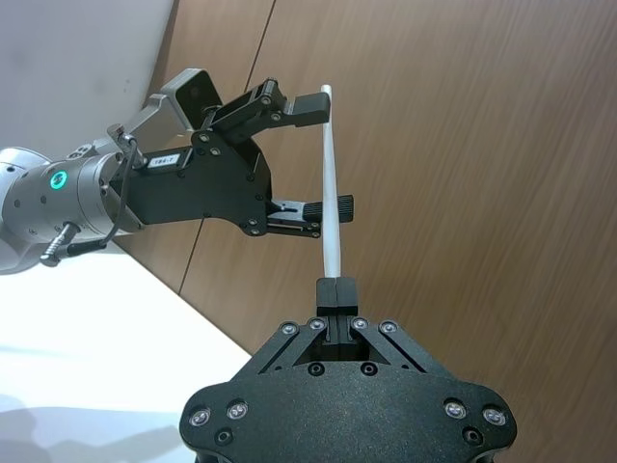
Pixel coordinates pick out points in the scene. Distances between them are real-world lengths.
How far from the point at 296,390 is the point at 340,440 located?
2.1cm

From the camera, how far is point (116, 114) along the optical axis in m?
1.186

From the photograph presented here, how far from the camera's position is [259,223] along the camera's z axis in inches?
10.66

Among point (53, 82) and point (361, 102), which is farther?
point (53, 82)

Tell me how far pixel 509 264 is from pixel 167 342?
523 millimetres

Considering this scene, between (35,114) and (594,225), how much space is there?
4.160 feet

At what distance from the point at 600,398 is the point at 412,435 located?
38.3cm

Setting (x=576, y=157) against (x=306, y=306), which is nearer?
(x=576, y=157)

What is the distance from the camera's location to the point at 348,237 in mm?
564

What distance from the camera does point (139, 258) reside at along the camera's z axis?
1.042 metres

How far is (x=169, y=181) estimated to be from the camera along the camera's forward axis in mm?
248

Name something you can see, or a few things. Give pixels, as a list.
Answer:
- straw [331,173]

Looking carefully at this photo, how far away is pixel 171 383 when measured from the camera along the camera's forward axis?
0.509m

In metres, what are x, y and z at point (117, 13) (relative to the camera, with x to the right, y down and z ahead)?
(-0.568, -0.639, 1.101)

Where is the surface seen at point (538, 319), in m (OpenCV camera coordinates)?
(0.244, 0.095, 0.402)

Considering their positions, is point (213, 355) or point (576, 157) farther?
point (213, 355)

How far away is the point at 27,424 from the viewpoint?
1.213 ft

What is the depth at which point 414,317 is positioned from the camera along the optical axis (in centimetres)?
48.1
